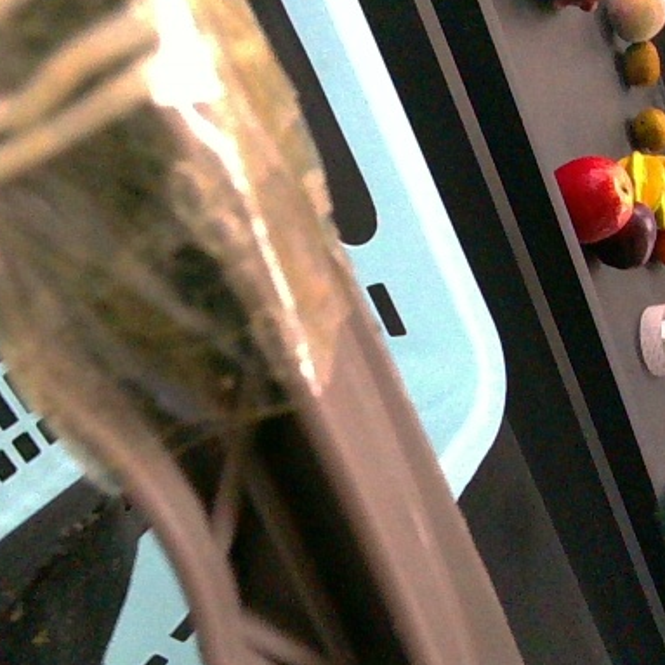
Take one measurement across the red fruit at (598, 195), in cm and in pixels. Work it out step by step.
Actual span ~ 9.0 cm
Edges: (585, 157), (612, 232)
Apparent span = sqrt((612 - 585)**2 + (232 - 157)**2) = 80 px
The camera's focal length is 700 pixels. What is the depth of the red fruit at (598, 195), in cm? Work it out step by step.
Depth = focal length * actual span / apparent span = 700 * 9.0 / 80 = 78.8 cm
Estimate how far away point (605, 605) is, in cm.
73.1
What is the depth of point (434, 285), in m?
0.283
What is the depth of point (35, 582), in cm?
7.3
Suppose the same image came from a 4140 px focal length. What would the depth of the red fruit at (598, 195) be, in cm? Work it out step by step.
Depth = focal length * actual span / apparent span = 4140 * 9.0 / 80 = 465.8 cm
